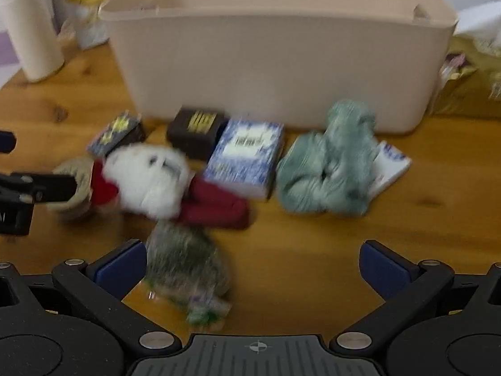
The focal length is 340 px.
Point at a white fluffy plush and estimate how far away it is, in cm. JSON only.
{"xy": [152, 176], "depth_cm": 20.6}
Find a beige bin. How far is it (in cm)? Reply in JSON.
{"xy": [274, 37], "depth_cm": 21.2}
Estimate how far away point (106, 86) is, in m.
0.368
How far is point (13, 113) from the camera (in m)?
0.351
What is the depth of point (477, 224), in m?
0.218
